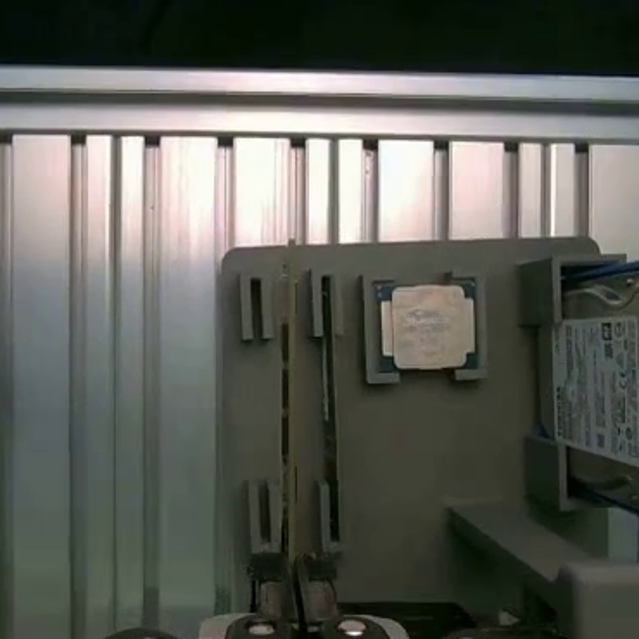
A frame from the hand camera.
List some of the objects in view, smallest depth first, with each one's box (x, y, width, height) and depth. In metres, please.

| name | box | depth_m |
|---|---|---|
| computer processor chip | [389, 285, 88, 85] | 0.354 |
| gray plastic tray | [219, 238, 379, 373] | 0.366 |

